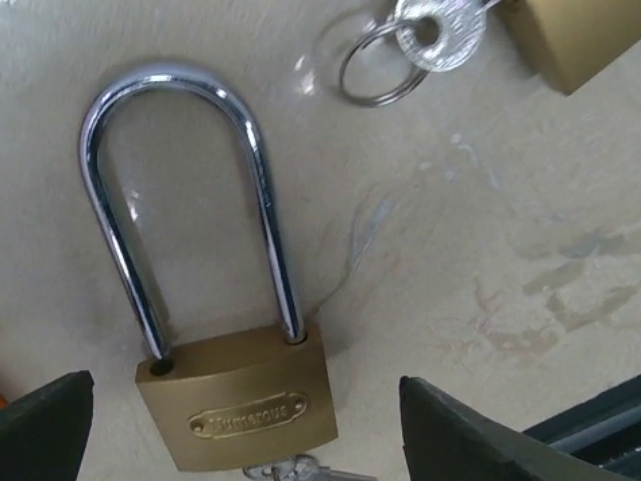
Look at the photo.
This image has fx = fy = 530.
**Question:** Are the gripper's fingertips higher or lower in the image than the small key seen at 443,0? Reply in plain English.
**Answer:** The gripper's fingertips are lower in the image.

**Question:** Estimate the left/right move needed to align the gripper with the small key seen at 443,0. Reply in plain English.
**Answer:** Estimate: 4.4 cm to the right.

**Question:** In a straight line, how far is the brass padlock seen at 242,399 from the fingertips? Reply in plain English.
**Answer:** About 1.2 cm from the brass padlock seen at 242,399.

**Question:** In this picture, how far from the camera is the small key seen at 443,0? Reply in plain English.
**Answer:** About 10.9 cm.

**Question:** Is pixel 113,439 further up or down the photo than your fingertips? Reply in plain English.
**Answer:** In the photo, pixel 113,439 appears further down.

